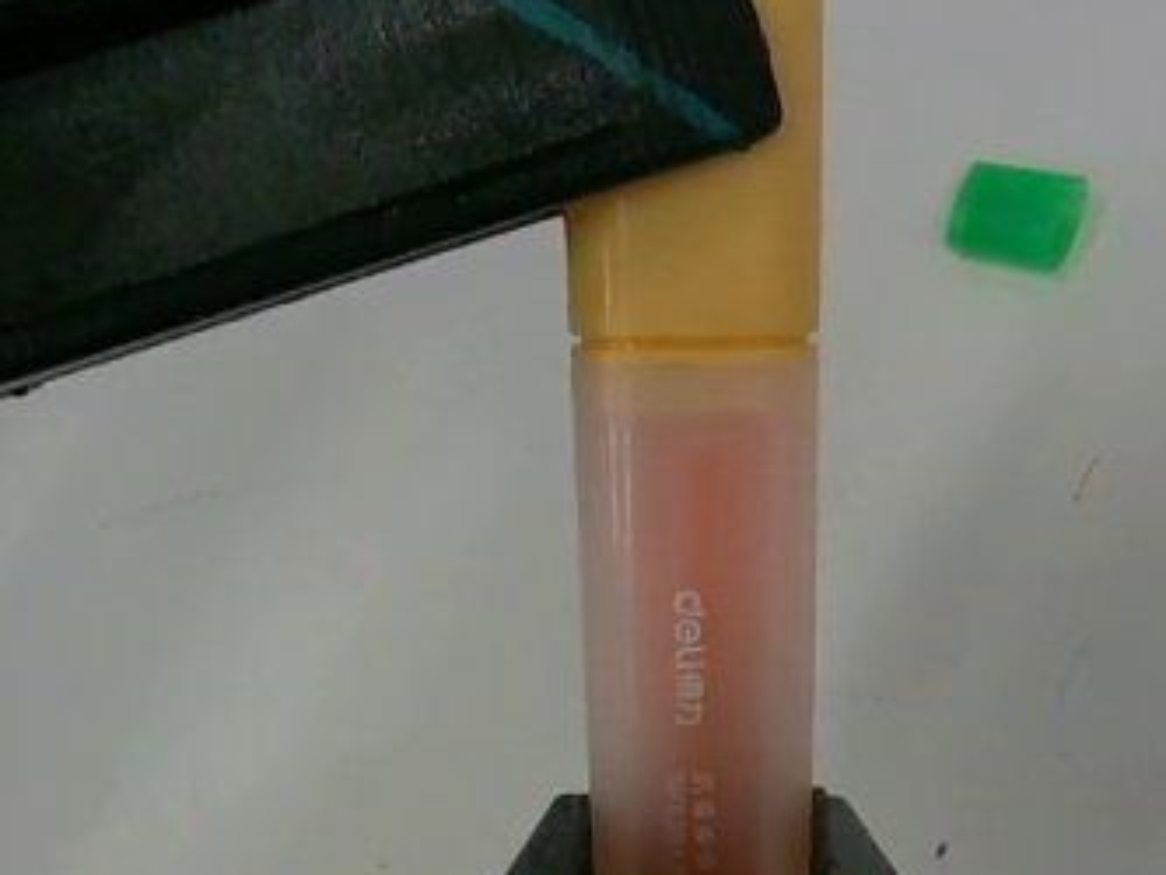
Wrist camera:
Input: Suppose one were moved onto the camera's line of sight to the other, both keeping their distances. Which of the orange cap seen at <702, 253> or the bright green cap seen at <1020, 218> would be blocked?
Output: the bright green cap
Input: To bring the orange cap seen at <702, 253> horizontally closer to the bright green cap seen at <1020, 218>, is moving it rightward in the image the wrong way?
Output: no
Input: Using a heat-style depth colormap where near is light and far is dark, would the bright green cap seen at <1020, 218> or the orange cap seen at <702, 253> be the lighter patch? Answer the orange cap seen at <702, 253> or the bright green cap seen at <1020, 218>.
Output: the orange cap
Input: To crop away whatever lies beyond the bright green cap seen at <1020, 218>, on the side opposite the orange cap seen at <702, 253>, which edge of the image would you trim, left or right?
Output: right
